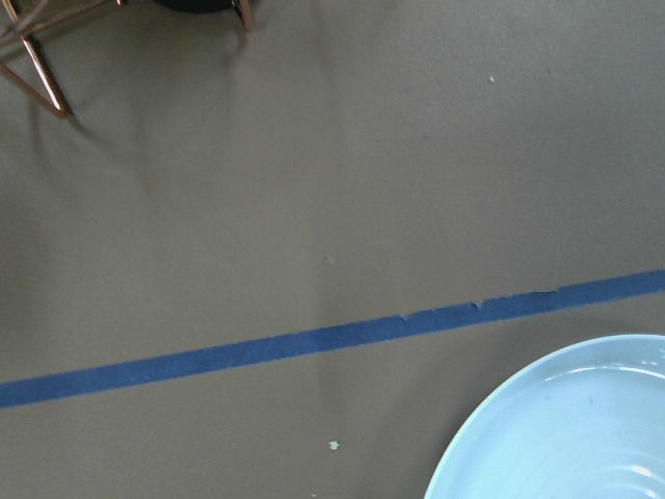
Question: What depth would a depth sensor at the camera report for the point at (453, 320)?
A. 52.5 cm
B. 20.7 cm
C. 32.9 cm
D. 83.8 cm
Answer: B.

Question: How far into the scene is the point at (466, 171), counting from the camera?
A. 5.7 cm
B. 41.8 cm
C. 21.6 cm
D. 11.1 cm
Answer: C.

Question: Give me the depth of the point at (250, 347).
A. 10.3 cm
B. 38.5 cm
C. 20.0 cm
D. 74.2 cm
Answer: C.

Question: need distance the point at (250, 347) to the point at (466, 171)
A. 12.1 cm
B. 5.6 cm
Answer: A.

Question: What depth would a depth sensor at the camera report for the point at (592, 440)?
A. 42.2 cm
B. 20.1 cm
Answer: B.

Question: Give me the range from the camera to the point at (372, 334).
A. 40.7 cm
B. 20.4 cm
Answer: B.

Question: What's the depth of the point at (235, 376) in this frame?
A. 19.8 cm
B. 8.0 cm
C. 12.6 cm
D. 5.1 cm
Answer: A.

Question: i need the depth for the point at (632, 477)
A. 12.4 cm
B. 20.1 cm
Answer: B.

